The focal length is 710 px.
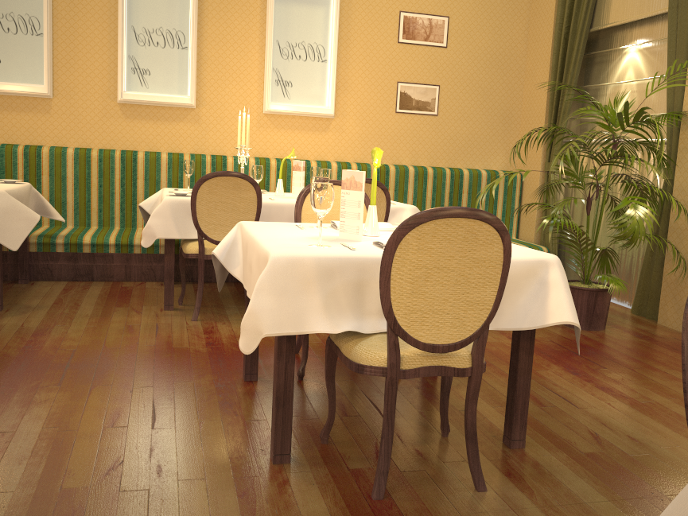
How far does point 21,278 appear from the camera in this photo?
533 cm

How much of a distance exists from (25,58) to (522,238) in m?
4.84

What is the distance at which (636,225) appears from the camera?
4.47 metres

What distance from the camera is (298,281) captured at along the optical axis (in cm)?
235

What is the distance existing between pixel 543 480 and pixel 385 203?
8.16ft

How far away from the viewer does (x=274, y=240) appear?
2.66 m

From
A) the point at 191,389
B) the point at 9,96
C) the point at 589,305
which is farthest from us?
the point at 9,96

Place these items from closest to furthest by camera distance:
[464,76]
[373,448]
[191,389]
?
[373,448]
[191,389]
[464,76]

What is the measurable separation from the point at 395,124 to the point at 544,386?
3.86 meters

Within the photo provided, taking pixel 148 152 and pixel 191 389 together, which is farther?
pixel 148 152

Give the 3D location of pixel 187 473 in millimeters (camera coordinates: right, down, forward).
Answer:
(-526, 724, 2383)

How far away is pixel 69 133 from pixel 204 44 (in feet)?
4.59

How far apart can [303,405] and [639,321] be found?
3.12 metres

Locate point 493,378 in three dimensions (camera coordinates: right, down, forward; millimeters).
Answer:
(767, 616, 3598)

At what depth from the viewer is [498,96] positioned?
23.1ft

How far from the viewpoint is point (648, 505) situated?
231 centimetres

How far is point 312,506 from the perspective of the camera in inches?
86.7

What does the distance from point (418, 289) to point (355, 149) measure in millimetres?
4703

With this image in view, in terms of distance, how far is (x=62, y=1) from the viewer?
19.5ft

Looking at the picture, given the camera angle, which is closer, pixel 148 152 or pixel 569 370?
pixel 569 370

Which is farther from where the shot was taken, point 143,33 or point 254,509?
point 143,33

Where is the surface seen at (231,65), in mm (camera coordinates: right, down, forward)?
(-1006, -1729, 6361)

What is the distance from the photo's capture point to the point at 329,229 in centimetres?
315
